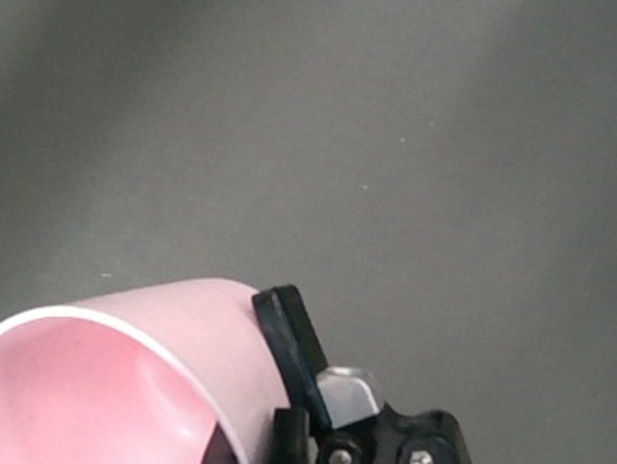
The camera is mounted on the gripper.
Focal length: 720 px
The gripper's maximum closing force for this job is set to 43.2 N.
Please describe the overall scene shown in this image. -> A pink cup with a pale rim lies at the lower left, with its open end visible. Black gripper parts with a silvery piece and screws are beside it at the bottom of the view. The rest of the image is a plain grey surface with a few tiny light specks.
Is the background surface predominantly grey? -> Yes, it is grey.
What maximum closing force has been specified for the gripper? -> The specified maximum closing force is 43.2 N.
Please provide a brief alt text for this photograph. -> Pink cup beside a black gripper
Can you tell how far point (521, 60) is from the camera? No need to be exact. Spell it out. -> forty-nine centimetres
Which is farther out, point (301, 433) or the cup near (94, 401)? -> the cup near (94, 401)
